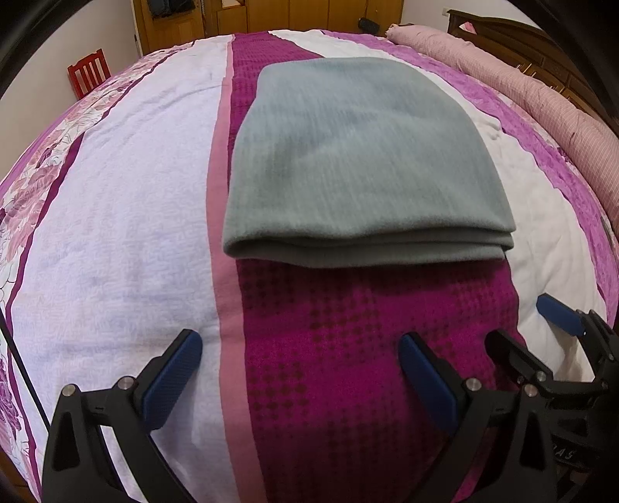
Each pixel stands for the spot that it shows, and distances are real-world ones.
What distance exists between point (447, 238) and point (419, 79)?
0.489 ft

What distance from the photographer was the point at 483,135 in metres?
0.188

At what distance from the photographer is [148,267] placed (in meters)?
0.104

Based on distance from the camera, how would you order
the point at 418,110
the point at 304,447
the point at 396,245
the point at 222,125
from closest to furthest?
1. the point at 304,447
2. the point at 396,245
3. the point at 418,110
4. the point at 222,125

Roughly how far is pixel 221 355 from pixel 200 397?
23mm

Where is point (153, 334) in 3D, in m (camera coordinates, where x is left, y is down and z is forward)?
(0.067, 0.033, 0.090)

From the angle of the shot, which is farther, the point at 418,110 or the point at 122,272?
the point at 418,110

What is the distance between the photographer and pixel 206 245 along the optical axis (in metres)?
0.111

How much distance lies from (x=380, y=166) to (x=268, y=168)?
0.173 feet

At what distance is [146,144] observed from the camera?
15.6 centimetres

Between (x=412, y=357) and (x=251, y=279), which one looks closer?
(x=412, y=357)

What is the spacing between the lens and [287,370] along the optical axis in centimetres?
9.0

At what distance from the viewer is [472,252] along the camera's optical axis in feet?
0.325

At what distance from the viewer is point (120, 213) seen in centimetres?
12.0

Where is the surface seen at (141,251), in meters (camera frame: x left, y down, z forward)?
(0.086, -0.006, 0.108)

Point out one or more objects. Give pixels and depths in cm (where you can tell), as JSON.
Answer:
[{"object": "long pink bolster", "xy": [522, 85]}, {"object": "bedspread", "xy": [115, 231], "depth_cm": 11.4}, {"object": "pants", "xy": [363, 166], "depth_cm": 10.2}, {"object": "red chair", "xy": [89, 72]}]

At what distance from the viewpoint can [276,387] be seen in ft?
0.284

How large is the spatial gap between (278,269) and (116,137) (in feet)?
0.791
